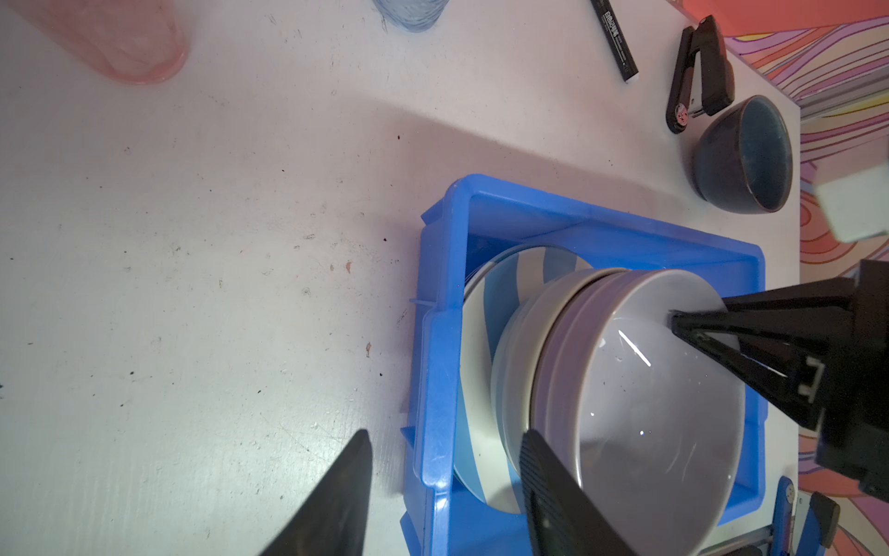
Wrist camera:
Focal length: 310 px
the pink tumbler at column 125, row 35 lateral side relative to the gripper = left
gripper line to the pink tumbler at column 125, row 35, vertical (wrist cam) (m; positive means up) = 0.12
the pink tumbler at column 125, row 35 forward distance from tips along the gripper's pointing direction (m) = 0.18
